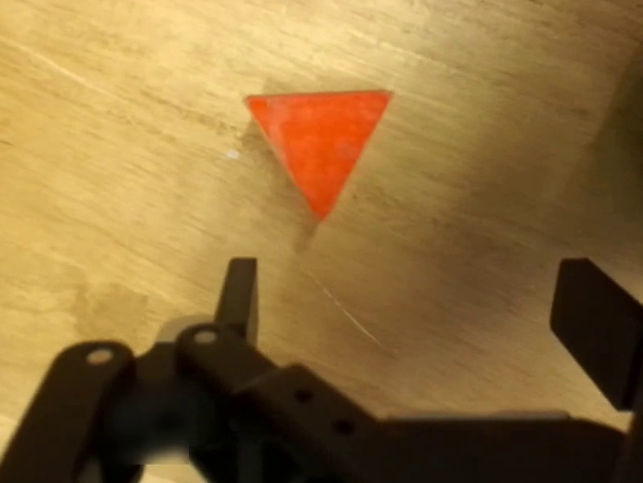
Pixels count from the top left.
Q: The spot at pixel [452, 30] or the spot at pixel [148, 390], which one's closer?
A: the spot at pixel [148, 390]
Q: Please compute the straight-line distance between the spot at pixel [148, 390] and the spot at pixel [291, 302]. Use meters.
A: 0.128 meters
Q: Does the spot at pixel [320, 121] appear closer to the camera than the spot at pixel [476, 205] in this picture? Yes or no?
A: yes
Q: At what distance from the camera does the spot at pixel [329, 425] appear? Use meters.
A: 0.085 meters
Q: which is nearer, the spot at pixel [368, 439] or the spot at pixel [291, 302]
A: the spot at pixel [368, 439]
